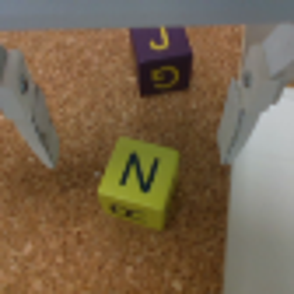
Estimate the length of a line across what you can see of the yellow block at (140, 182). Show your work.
Physical span ≈ 3.4 cm
Endpoints: (106, 174), (171, 190)
Apparent span = sqrt((171 - 106)^2 + (190 - 174)^2) = 67 px
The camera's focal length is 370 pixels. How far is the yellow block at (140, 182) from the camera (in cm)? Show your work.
Depth = focal length * physical span / apparent span = 370 * 3.4 / 67 = 18.8 cm
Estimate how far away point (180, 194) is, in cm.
21.8
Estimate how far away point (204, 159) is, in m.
0.229
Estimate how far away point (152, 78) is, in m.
0.239
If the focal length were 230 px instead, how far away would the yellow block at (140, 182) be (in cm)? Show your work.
Depth = focal length * physical span / apparent span = 230 * 3.4 / 67 = 11.7 cm
